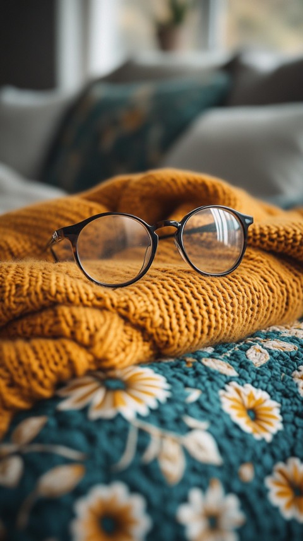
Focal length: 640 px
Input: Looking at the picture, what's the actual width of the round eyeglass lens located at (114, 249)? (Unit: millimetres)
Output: 53 mm wide.
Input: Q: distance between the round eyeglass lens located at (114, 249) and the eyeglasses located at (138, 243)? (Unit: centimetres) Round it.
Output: About 3 cm.
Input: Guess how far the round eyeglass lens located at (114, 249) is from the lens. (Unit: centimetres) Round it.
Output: It's about 51 cm away.
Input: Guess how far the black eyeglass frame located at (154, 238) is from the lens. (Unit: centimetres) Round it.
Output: I'd estimate 46 cm.
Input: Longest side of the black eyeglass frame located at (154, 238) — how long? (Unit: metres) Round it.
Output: Looks like 0.15 m.
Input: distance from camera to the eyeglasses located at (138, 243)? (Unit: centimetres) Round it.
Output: 48 cm or so.
